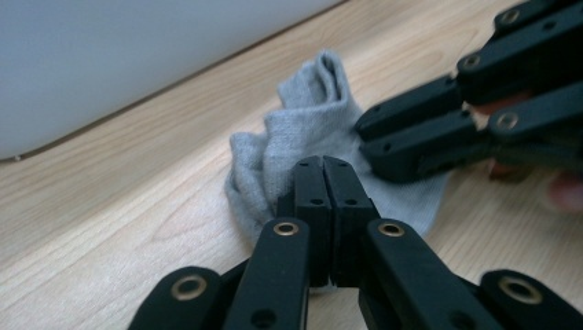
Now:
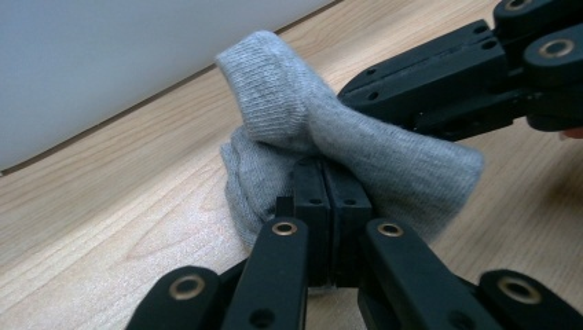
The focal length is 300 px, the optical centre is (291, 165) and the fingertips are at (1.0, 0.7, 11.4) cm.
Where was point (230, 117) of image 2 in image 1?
[243, 109]
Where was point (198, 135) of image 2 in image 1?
[214, 125]
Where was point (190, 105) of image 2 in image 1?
[204, 96]
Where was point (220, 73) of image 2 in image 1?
[232, 67]
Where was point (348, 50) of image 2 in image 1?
[353, 49]
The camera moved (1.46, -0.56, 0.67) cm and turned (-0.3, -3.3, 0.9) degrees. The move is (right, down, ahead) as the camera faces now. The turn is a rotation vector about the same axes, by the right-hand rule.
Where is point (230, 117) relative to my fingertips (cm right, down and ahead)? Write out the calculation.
Same point in image 1: (243, 109)
Lens distortion: small
Corrected for the turn = (243, 109) rotated by (0.3, 3.3, -0.9) degrees = (260, 108)
Parallax in x = 260 - 230 = 30 px
Pixels from centre = 260 - 291 = -31 px
Depth = (focal length * move right - pixels from centre * move ahead) / parallax = (300 * 1.46 - (-31) * 0.67) / 30 = (438 - (-20.77)) / 30 = 458.77 / 30 = 15.3 cm
Right of the camera = (x - centre x) * depth / focal length = (230 - 291) * 15.3 / 300 = -3.1 cm
Down from the camera = (y - centre y) * depth / focal length = (117 - 165) * 15.3 / 300 = -2.4 cm
Offset = (right, down, depth) - fingertips = (-3.1, -2.4, 15.3) - (1.0, 0.7, 11.4) = (-4.1, -3.1, 3.9) cm
Between the fingers? no
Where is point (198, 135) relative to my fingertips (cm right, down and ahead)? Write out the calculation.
Same point in image 1: (214, 125)
Lens distortion: small
Corrected for the turn = (214, 125) rotated by (0.3, 3.3, -0.9) degrees = (232, 125)
Parallax in x = 232 - 198 = 34 px
Pixels from centre = 232 - 291 = -59 px
Depth = (focal length * move right - pixels from centre * move ahead) / parallax = (300 * 1.46 - (-59) * 0.67) / 34 = (438 - (-39.53)) / 34 = 477.53 / 34 = 14.0 cm
Right of the camera = (x - centre x) * depth / focal length = (198 - 291) * 14.0 / 300 = -4.3 cm
Down from the camera = (y - centre y) * depth / focal length = (135 - 165) * 14.0 / 300 = -1.4 cm
Offset = (right, down, depth) - fingertips = (-4.3, -1.4, 14.0) - (1.0, 0.7, 11.4) = (-5.3, -2.1, 2.6) cm
Between the fingers? no
